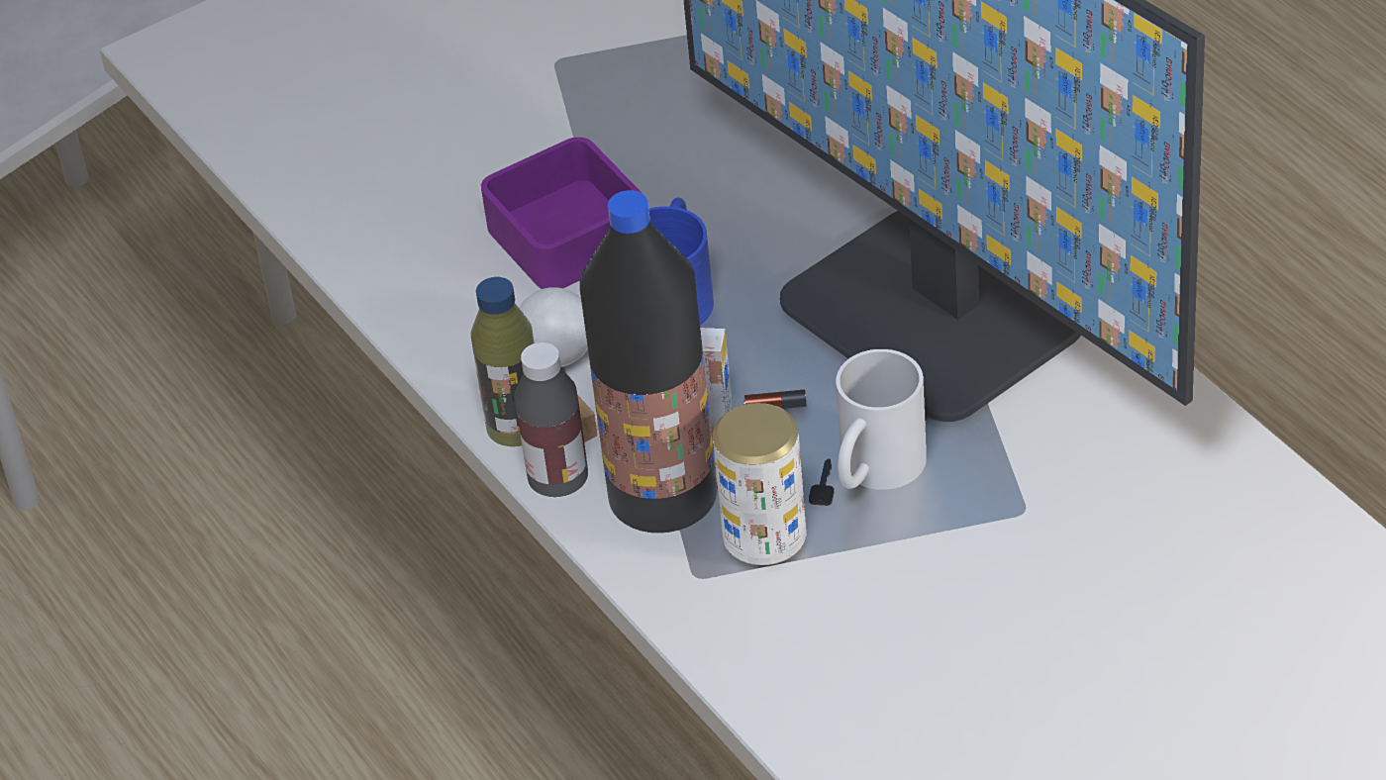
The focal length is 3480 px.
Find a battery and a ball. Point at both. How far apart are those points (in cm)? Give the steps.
Battery: pixel (779, 399), depth ≈ 284.6 cm
Ball: pixel (557, 322), depth ≈ 286.5 cm
Difference across the image ≈ 19.3 cm
Depth difference = 286.5 - 284.6 = 1.9 cm
Total distance = √(difference across the image² + depth difference²) = √(19.3² + 1.9²) = 19.4 cm
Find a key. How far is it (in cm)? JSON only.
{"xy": [823, 489], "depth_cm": 278.3}
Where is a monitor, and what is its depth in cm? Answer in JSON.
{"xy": [987, 176], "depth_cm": 273.1}
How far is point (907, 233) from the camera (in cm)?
298.2
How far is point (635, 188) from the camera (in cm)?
299.1
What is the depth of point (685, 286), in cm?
261.8
